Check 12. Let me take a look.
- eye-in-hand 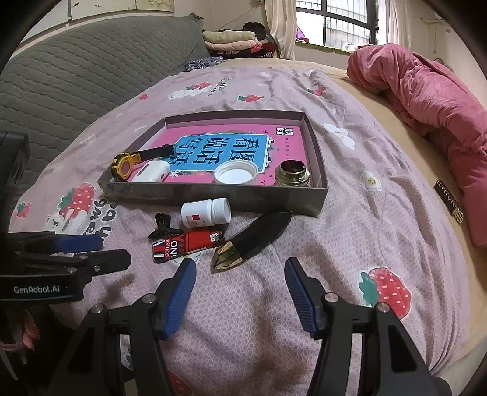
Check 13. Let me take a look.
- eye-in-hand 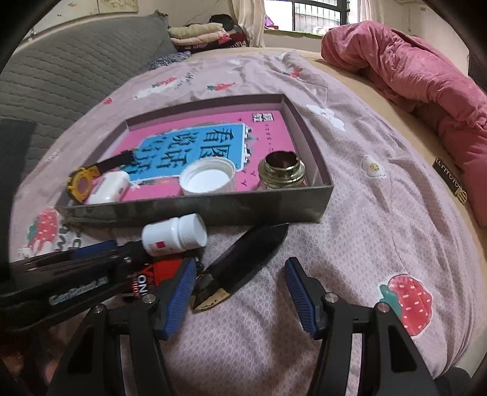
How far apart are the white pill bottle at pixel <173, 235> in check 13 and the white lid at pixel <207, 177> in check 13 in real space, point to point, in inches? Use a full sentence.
The Euclidean distance from the white pill bottle at pixel <173, 235> in check 13 to the white lid at pixel <207, 177> in check 13 measures 2.6 in.
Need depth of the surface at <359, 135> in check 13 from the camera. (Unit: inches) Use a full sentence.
The surface at <359, 135> in check 13 lies at roughly 9.4 in from the camera.
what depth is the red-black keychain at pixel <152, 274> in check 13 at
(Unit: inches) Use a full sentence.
The picture puts the red-black keychain at pixel <152, 274> in check 13 at a depth of 5.2 in.
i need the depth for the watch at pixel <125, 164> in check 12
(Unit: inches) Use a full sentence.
The distance from the camera to the watch at pixel <125, 164> in check 12 is 9.4 in.
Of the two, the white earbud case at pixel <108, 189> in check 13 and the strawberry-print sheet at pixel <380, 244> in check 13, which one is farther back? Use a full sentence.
From the camera's viewpoint, the farther of the white earbud case at pixel <108, 189> in check 13 and the strawberry-print sheet at pixel <380, 244> in check 13 is the white earbud case.
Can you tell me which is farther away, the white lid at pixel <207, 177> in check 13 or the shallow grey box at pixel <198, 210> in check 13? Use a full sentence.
Ranking the white lid at pixel <207, 177> in check 13 and the shallow grey box at pixel <198, 210> in check 13 by depth, the farther comes out as the white lid.
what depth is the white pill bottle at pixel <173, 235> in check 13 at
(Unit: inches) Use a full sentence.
The camera's distance to the white pill bottle at pixel <173, 235> in check 13 comes out to 4.9 in.
